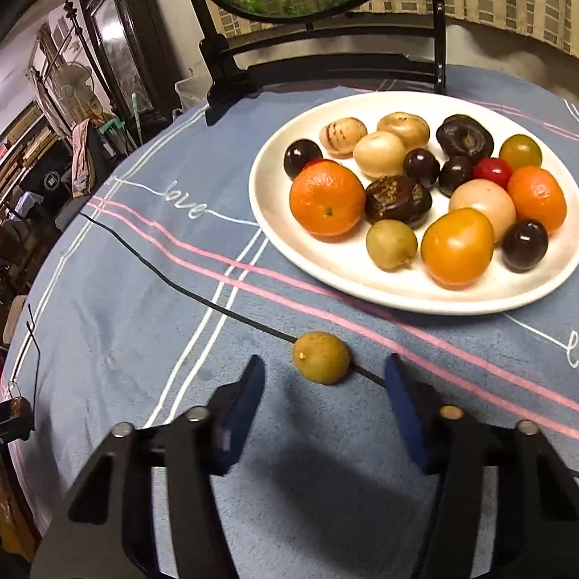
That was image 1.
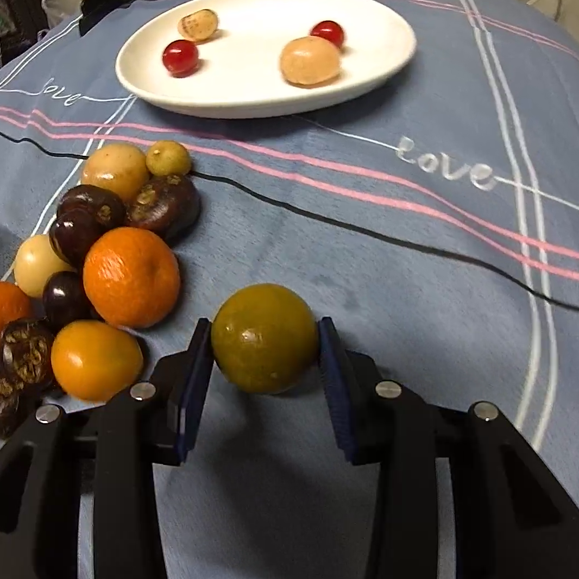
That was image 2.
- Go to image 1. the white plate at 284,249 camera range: 13.8 centimetres
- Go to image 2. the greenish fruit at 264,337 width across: 3.8 centimetres
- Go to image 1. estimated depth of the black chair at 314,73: 30.5 centimetres
